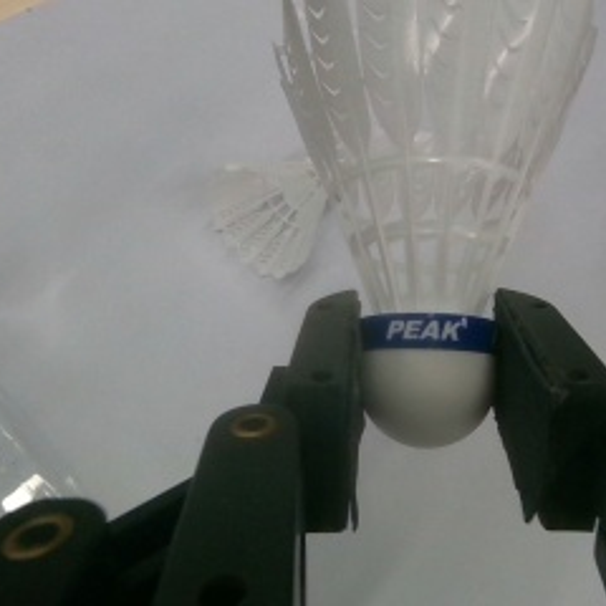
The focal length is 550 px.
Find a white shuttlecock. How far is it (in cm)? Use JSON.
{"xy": [268, 198], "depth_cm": 31.4}
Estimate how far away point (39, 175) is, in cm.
28.4
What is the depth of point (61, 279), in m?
0.27
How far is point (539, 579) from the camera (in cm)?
29.1
